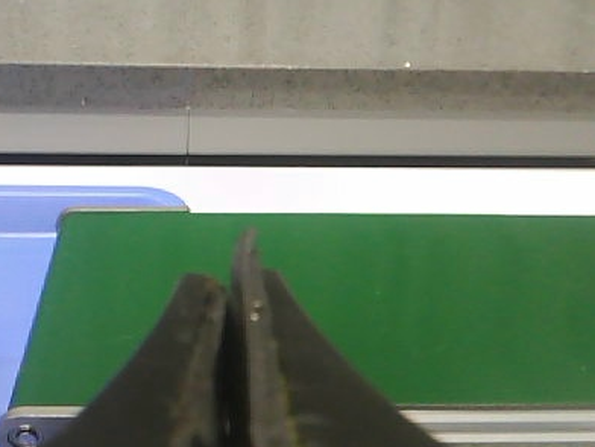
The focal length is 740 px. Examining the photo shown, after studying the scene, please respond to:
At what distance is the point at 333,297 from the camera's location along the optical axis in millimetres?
402

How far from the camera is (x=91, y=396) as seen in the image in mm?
332

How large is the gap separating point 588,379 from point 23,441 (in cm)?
25.6

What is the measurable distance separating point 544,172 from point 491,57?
0.112 metres

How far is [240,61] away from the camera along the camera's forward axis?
0.602 meters

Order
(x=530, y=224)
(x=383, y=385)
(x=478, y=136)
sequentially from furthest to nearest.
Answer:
1. (x=478, y=136)
2. (x=530, y=224)
3. (x=383, y=385)

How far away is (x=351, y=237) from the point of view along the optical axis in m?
0.448

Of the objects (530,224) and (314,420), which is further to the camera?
(530,224)

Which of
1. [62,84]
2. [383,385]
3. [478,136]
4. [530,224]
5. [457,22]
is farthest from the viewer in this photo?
[457,22]

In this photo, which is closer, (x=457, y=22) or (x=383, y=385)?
(x=383, y=385)

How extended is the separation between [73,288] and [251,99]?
0.892ft

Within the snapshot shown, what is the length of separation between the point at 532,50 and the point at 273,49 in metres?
0.223

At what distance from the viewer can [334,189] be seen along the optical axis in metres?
0.626

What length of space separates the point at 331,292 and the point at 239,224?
0.079 metres

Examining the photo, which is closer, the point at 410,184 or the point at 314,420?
the point at 314,420

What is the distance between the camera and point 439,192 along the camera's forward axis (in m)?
0.632

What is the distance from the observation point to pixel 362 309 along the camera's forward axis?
0.396 metres

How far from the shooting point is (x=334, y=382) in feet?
0.277

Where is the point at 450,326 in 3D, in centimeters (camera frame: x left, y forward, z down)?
(-7.6, 39.1, 5.1)

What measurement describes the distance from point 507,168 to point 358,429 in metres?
0.628

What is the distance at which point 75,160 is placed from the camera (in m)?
0.628

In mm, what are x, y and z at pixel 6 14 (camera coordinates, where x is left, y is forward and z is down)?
(268, 656, -192)

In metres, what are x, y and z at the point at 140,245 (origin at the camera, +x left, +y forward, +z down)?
(0.090, 0.424, 0.013)
